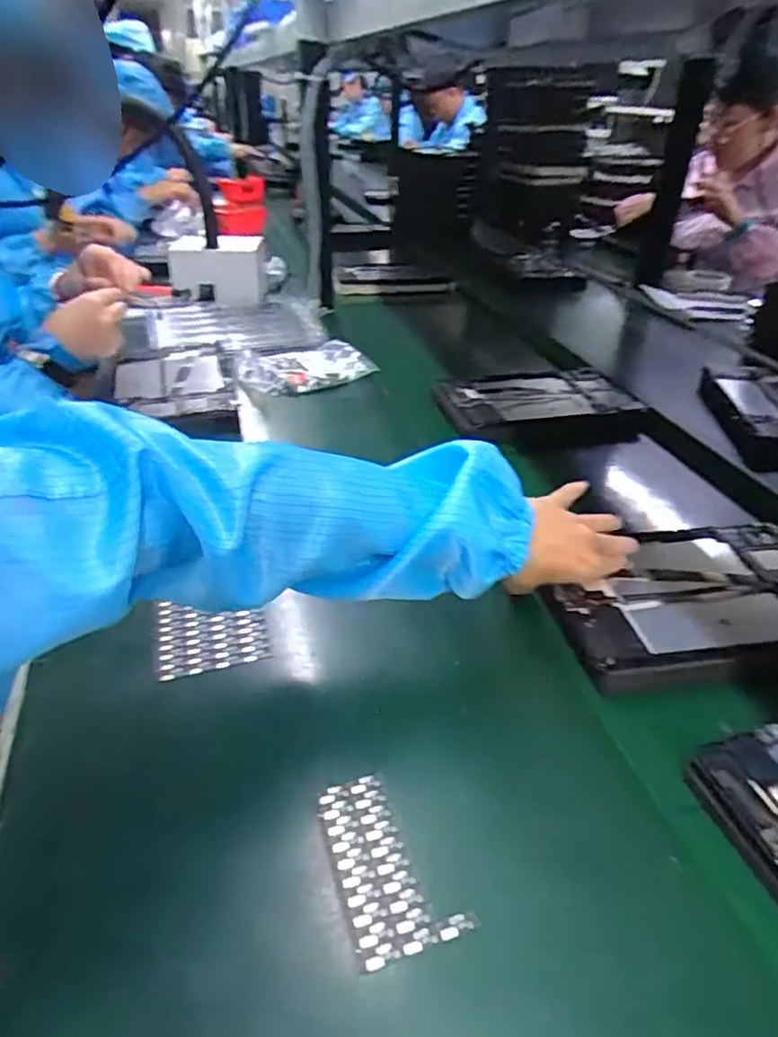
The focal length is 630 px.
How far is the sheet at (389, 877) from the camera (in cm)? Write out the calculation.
Opposite edges: (350, 781), (420, 953)
True span ≈ 10.5 cm
Span in the image = √((420 − 350)² + (953 − 781)²) = 186 px
Depth = focal length × true span / span in the image = 630 × 10.5 / 186 = 35.6 cm
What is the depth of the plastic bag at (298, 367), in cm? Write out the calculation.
Opposite edges: (238, 380), (372, 362)
True span ≈ 19.9 cm
Span in the image = √((372 − 238)² + (380 − 362)²) = 135 px
Depth = focal length × true span / span in the image = 630 × 19.9 / 135 = 92.9 cm
